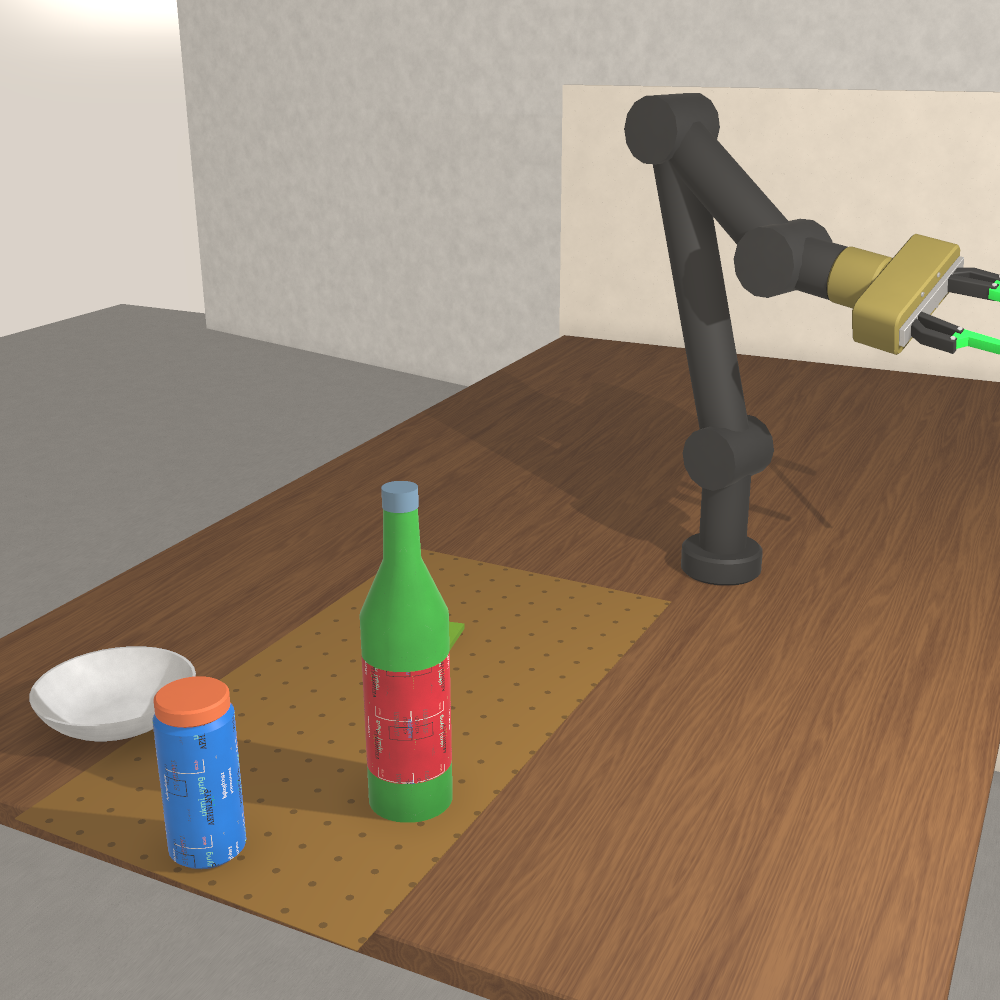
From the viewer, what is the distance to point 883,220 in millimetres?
2406

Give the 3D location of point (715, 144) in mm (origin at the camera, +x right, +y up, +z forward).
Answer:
(248, 409, 1417)

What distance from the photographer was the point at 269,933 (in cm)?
220.5

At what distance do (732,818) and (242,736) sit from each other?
480mm

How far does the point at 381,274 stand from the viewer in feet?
18.645

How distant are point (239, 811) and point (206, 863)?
48mm

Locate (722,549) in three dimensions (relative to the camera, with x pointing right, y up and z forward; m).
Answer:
(0.278, -0.062, 1.543)

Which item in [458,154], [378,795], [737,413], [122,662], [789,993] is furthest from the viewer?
[458,154]

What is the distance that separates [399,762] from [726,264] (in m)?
1.762

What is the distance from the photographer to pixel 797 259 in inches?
52.51

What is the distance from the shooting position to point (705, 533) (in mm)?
1549

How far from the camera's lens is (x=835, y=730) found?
1.225m

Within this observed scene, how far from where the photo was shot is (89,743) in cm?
120.8

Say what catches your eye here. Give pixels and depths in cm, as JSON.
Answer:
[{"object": "jar", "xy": [199, 772], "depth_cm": 98.6}]

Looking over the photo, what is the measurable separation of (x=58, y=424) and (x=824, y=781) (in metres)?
4.462

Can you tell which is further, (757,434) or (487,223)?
(487,223)

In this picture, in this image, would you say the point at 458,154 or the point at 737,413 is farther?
the point at 458,154

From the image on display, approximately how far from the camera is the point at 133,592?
60.25 inches
